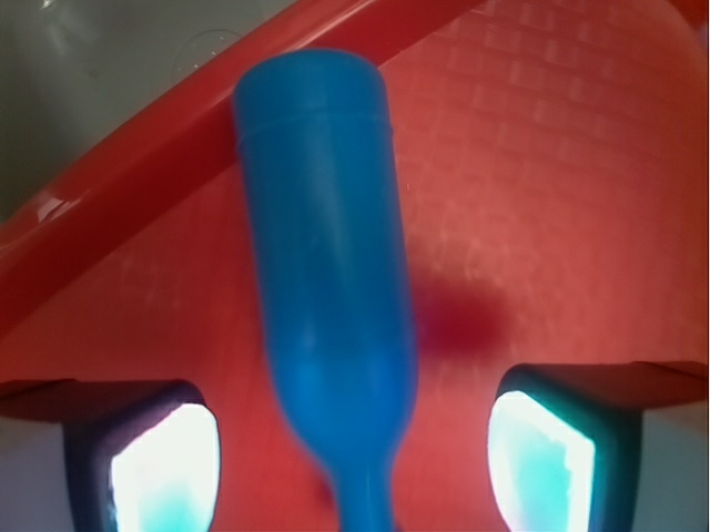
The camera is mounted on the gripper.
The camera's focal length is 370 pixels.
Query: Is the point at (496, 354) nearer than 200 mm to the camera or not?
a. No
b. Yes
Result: b
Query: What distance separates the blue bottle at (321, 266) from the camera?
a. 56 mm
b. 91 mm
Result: b
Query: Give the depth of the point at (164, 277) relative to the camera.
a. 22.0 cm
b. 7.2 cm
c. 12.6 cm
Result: c
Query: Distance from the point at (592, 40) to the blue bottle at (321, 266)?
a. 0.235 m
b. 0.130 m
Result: b
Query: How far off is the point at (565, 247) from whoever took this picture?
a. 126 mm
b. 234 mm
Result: a
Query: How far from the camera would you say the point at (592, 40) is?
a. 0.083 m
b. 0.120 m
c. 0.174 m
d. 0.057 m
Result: b
